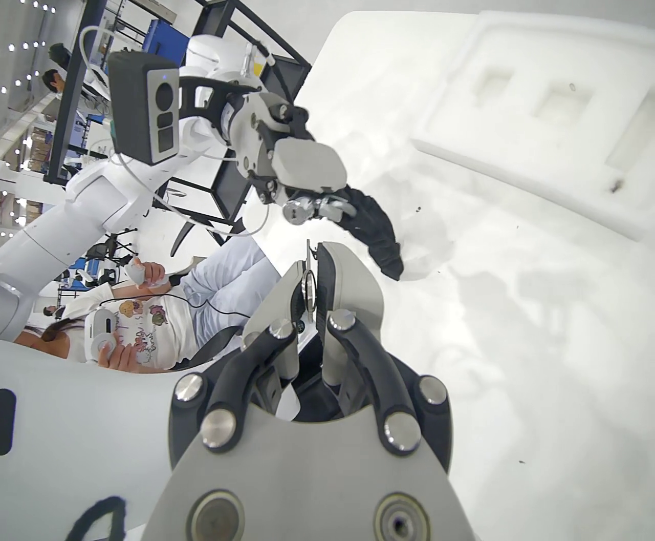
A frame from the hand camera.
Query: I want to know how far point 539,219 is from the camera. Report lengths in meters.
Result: about 0.29 meters
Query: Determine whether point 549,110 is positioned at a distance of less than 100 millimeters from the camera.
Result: no
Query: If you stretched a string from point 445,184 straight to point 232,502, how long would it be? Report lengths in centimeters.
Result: about 42 centimeters
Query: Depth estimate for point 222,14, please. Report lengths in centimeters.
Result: about 73 centimeters
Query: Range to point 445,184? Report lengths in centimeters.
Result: about 37 centimeters
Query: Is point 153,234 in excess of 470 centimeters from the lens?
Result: no
